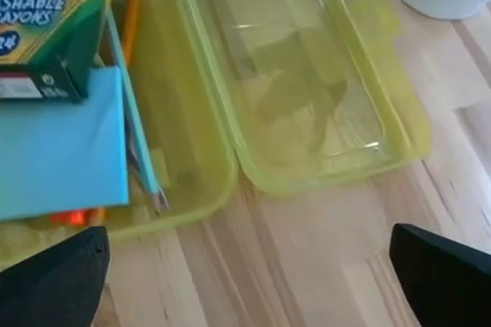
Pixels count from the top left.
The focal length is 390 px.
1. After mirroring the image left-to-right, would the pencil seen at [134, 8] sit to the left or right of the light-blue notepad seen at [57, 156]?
left
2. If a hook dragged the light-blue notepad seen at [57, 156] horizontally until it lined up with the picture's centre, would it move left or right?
right
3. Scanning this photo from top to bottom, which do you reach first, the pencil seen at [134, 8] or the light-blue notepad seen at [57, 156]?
the pencil
